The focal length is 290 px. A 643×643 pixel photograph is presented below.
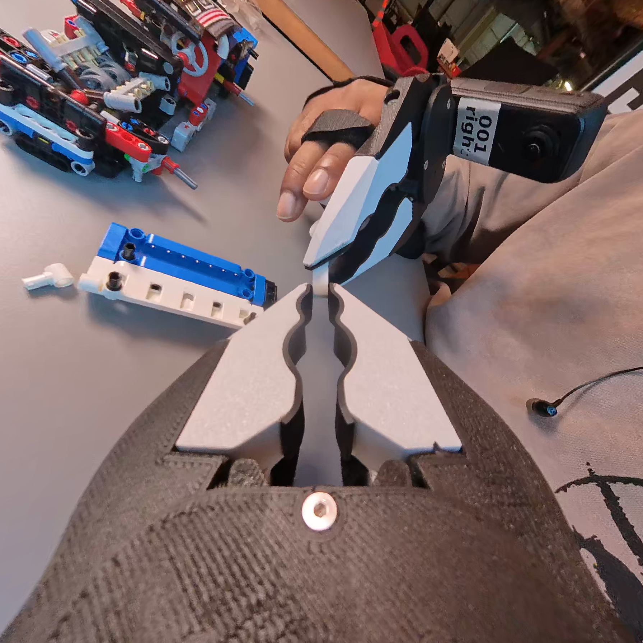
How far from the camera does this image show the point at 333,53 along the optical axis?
498mm

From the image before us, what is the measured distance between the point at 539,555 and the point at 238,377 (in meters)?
0.072

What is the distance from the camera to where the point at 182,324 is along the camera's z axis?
157mm

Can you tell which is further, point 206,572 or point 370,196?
point 370,196

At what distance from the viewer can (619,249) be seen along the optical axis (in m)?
0.231

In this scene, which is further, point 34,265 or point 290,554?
point 34,265

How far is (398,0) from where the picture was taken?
4239 mm

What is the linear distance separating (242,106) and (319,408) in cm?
31.3

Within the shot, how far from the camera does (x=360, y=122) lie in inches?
6.13

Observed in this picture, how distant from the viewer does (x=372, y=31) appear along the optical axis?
1032 millimetres

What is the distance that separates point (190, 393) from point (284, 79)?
1.575 ft

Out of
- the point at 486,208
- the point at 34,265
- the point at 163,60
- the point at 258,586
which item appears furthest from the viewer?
the point at 486,208

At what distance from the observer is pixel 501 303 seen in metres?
0.271

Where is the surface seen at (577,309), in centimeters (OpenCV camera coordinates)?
(20.4, -1.0, 23.0)

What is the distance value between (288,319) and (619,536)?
0.236 meters

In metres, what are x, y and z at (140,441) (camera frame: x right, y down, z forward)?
(-0.040, 0.027, 0.066)

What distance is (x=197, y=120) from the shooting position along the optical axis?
0.216 metres

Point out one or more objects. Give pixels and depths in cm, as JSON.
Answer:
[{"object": "half-built car", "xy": [100, 77], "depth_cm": 15.4}, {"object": "grey bench", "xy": [70, 398], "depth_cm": 11.7}]
